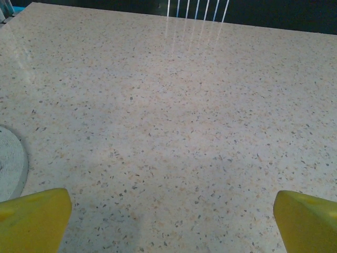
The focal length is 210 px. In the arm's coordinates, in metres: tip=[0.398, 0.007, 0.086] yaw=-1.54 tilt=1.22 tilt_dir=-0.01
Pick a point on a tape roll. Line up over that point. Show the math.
Tape roll: at (10, 168)
Going straight down, the gripper lands at: (159, 242)
Error right in the image ≈ -0.124 m
Error up in the image ≈ 0.045 m
Image right, in the arm's axes = (cos(yaw), sin(yaw)) = (cos(-1.54), sin(-1.54)) = (0.031, -1.000)
Image up, in the arm's axes = (-sin(yaw), cos(yaw)) = (1.000, 0.031)
Move = error right * image right + error up * image up = -0.124 * (0.031, -1.000) + 0.045 * (1.000, 0.031) = (0.041, 0.125) m
Target = tip + move = (0.398, 0.007) + (0.041, 0.125) = (0.439, 0.132) m
Length of the move = sqrt(0.041^2 + 0.125^2) = 0.132 m
Lined up before the move (within 0.02 m)? 0.132 >= 0.02, so no
